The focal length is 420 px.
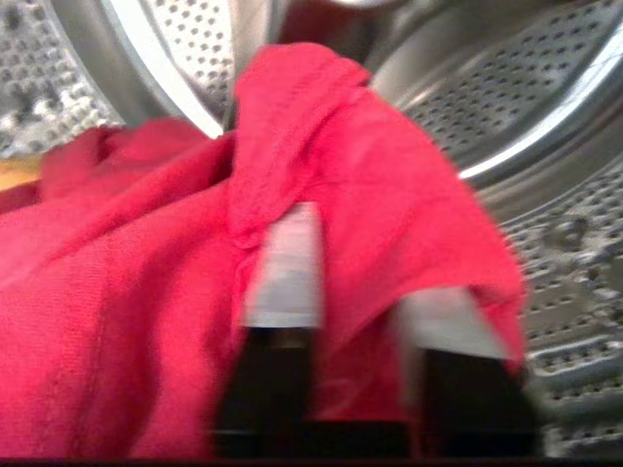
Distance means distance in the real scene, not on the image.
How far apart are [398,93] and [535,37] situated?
13.0 centimetres

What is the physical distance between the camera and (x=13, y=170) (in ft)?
0.80

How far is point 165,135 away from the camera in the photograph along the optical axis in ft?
0.81

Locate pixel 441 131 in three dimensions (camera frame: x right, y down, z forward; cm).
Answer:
(13.5, -10.6, 43.5)

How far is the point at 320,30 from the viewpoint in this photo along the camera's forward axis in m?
0.39

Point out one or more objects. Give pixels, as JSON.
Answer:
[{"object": "red garment", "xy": [124, 259]}]

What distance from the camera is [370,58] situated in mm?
406

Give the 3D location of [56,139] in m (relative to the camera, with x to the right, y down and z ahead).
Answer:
(-0.214, -0.079, 0.351)

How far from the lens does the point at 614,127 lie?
34.9cm

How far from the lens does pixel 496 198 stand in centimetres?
40.3

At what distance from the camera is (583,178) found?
0.36m

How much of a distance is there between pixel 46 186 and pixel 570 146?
405mm

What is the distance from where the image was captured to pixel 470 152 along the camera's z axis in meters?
0.43
